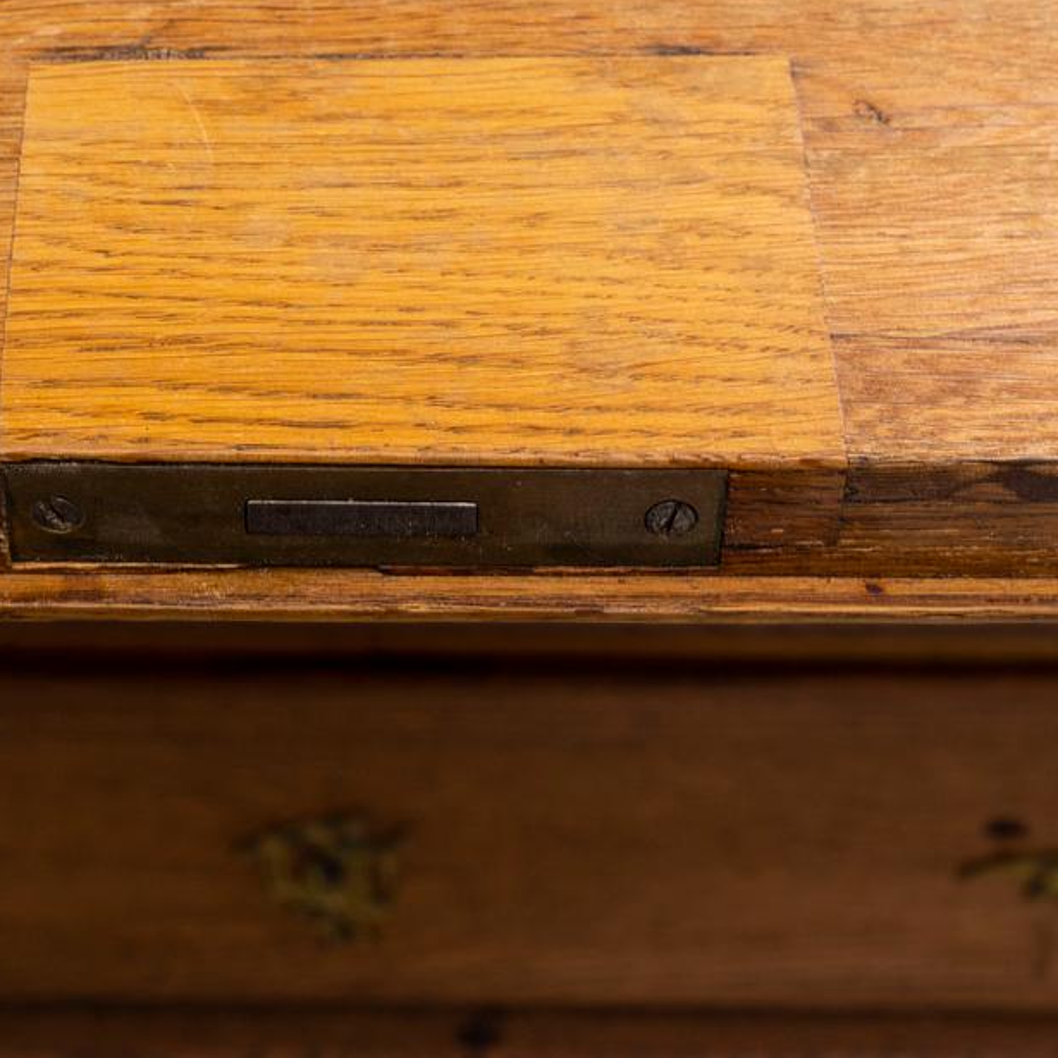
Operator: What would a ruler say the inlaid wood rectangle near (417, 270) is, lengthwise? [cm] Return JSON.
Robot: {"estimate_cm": 8.3}
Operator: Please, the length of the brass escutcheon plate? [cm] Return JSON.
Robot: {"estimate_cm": 7.3}
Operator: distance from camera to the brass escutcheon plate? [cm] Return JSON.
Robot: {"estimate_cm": 25.7}
